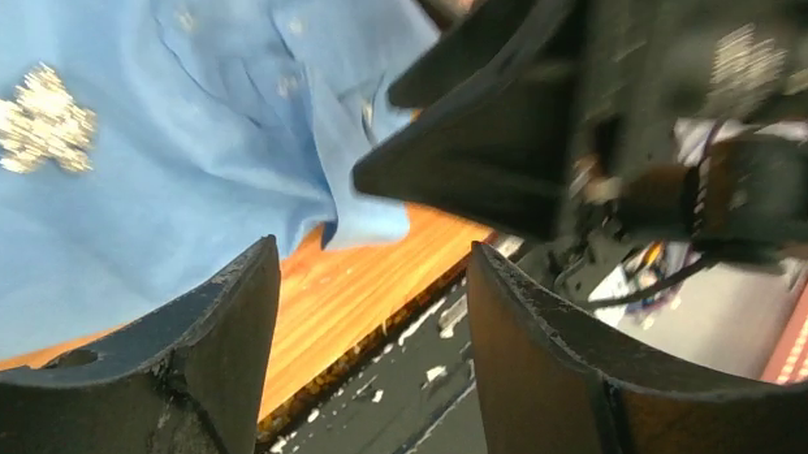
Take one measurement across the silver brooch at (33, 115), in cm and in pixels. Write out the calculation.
True span ≈ 3.4 cm
Endpoints: (16, 85), (66, 172)
Span in the image = √((66 − 16)² + (172 − 85)²) = 100 px
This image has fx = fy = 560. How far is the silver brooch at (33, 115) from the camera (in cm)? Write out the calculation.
Depth = focal length × true span ÷ span in the image = 560 × 3.4 ÷ 100 = 19.0 cm
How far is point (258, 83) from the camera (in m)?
0.25
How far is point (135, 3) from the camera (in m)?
0.21
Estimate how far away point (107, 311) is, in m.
0.21
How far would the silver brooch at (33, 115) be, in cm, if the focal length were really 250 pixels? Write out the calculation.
Depth = focal length × true span ÷ span in the image = 250 × 3.4 ÷ 100 = 8.5 cm
